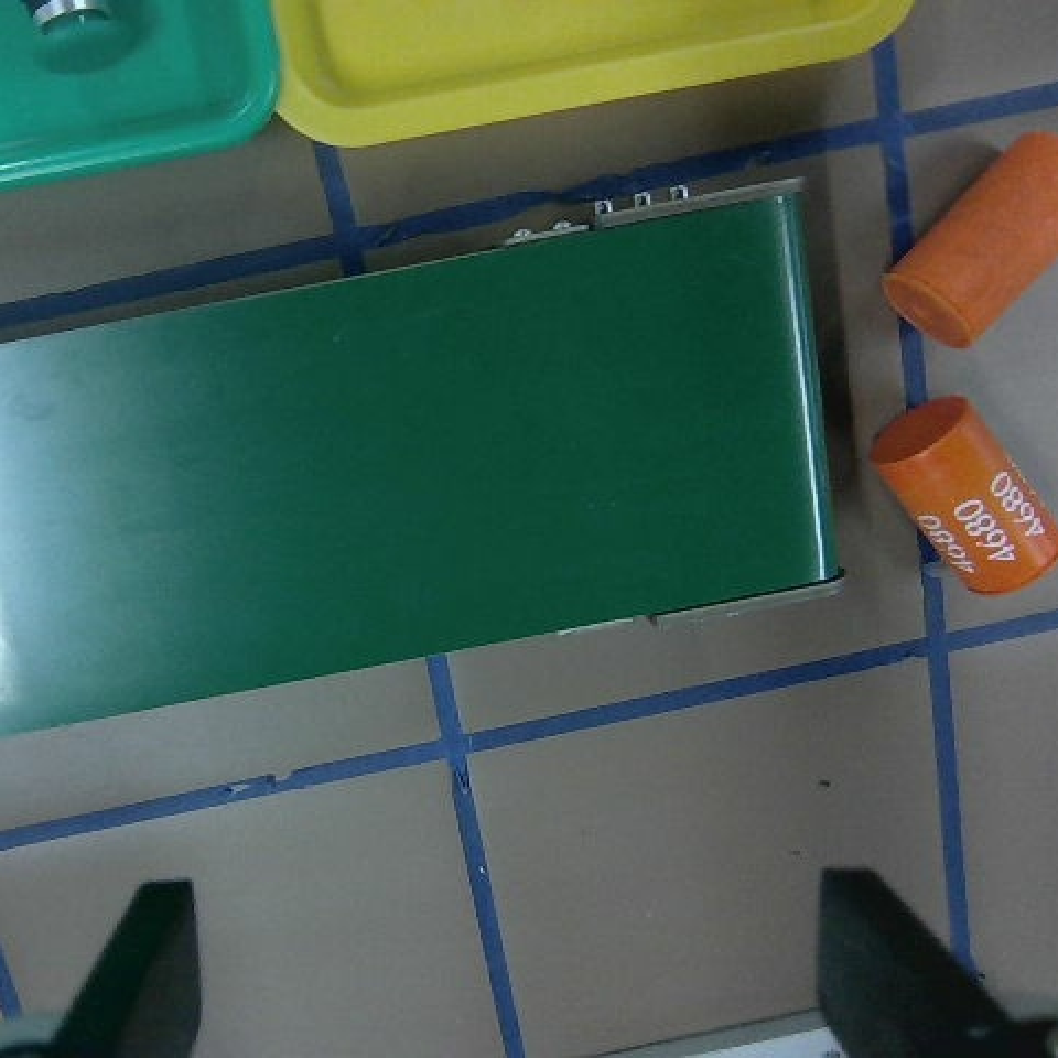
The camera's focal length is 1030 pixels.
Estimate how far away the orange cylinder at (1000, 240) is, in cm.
41.2
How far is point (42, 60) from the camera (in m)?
0.409
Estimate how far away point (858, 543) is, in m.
0.481
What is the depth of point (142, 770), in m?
0.490
